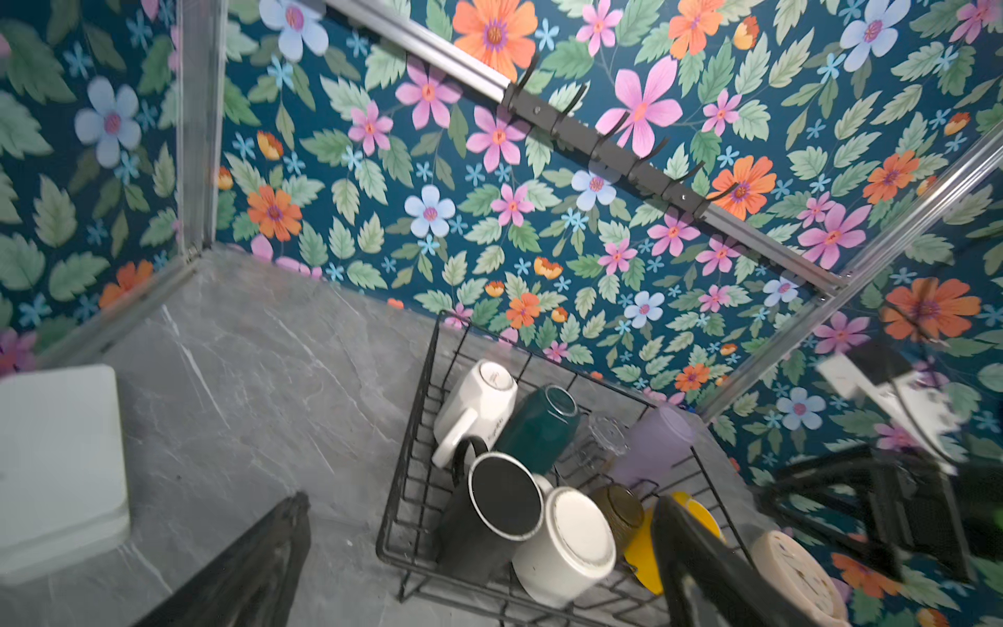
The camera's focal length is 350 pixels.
Toward the dish rack at (618, 602), the green mug at (541, 427) must move in the image in this vertical direction: down.
Vertical direction of the lilac tumbler from the dish rack at (618, 602) in the frame: up
Compared with the black mug at (492, 517), the lilac tumbler sits to the right in the photo.
In image terms, the vertical direction the green mug at (541, 427) must move to reach the yellow mug at (639, 554) is down.
Compared with the lilac tumbler, the black mug at (492, 517) is, in distance from the camera, closer.
